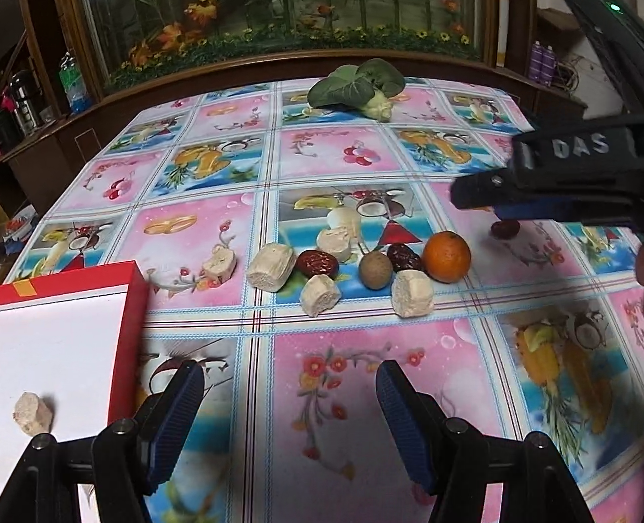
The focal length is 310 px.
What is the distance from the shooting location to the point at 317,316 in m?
0.182

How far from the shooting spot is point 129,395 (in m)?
0.133

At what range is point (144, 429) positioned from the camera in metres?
0.064

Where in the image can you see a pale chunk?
(33, 413)

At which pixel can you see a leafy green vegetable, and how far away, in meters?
[356, 86], 0.376 meters

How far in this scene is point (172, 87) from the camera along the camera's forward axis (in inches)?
39.39

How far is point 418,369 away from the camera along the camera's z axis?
156 mm

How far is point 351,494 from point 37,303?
27.2cm

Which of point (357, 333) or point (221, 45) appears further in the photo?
point (221, 45)

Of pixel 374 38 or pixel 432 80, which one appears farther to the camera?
pixel 374 38

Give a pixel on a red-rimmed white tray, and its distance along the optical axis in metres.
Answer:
(129, 340), 0.149 metres

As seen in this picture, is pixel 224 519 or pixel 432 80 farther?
pixel 432 80

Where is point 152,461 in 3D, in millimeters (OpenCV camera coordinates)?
(-41, 50, 56)

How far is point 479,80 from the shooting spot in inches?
41.72

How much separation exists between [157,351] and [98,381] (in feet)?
0.147

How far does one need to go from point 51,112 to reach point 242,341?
64.37 inches

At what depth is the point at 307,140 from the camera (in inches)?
13.78

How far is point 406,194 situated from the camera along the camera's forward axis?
0.872 feet

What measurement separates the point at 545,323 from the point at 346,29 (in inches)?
51.21

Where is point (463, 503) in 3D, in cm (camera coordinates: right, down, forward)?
(3.2, 5.0, 4.5)
